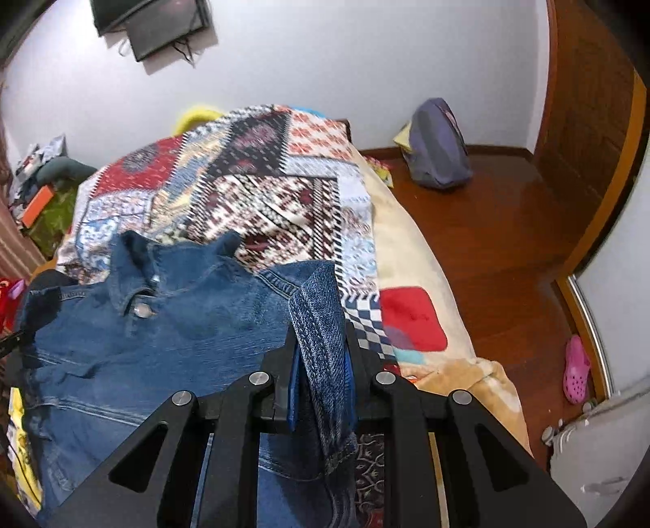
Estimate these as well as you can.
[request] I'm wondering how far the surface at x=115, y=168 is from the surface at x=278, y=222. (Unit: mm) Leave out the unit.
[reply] 529
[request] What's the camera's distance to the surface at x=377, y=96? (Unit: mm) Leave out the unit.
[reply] 1015
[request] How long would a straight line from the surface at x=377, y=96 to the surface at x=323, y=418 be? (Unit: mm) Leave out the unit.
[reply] 1343
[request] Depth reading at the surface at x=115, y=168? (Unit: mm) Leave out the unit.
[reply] 456
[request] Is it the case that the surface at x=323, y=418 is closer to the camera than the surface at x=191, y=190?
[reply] Yes
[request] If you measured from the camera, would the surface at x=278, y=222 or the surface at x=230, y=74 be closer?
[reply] surface at x=278, y=222
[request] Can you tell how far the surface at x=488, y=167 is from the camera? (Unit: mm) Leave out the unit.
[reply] 1156
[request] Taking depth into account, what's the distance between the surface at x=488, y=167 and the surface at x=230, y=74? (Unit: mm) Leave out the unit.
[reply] 1502
